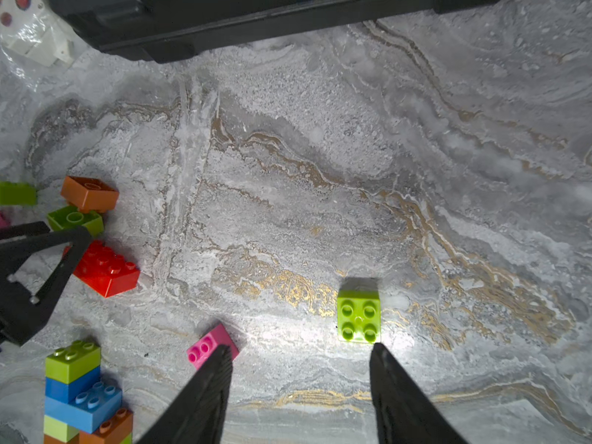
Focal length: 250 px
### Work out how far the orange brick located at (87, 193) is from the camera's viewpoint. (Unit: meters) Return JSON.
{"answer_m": 0.232}

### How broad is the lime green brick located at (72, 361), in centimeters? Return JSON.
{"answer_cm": 3.2}

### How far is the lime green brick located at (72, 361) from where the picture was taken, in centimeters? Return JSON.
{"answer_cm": 24.7}

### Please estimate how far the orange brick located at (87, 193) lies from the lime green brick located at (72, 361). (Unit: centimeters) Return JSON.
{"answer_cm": 15.8}

